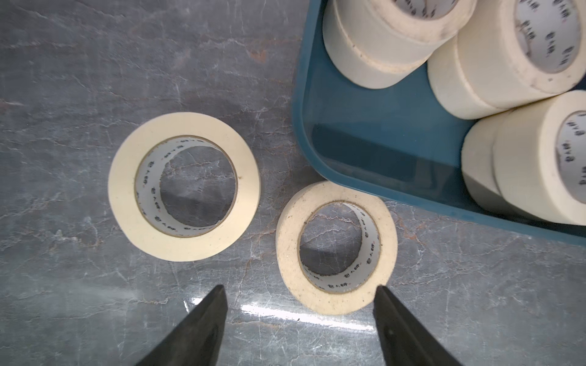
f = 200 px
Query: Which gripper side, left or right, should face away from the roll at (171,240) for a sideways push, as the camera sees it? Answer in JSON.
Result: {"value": "right"}
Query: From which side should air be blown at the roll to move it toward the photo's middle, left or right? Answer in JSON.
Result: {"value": "left"}
